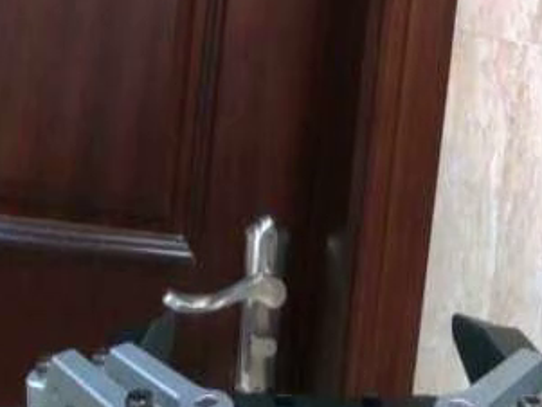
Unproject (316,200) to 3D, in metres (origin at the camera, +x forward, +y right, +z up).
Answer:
(0.594, 0.046, 0.004)

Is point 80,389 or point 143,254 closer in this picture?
point 80,389

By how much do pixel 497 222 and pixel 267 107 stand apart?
0.24 m

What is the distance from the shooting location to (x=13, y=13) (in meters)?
0.53

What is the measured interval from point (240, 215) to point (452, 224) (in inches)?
8.15

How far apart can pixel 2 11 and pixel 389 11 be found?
13.76 inches

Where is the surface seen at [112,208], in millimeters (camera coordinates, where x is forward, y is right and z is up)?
(571, -152, -1)

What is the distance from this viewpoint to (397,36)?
503mm

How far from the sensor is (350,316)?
53.3cm

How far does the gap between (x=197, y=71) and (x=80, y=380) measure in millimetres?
451

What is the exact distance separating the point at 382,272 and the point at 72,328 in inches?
11.63

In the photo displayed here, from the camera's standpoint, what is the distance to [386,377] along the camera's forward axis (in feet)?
1.74

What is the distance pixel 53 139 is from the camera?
1.808 feet

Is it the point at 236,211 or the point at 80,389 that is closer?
the point at 80,389

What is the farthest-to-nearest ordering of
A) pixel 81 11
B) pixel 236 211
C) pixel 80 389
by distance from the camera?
pixel 236 211
pixel 81 11
pixel 80 389

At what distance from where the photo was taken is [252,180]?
1.956 ft

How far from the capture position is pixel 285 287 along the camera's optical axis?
60.9 cm

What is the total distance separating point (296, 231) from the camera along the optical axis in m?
0.61

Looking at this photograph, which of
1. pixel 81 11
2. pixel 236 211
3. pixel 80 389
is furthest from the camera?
pixel 236 211

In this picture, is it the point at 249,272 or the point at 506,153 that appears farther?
the point at 249,272

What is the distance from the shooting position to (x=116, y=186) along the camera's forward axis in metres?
0.57

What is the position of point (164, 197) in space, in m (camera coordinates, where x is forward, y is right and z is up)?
(0.581, -0.103, 0.007)

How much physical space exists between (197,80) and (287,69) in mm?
91
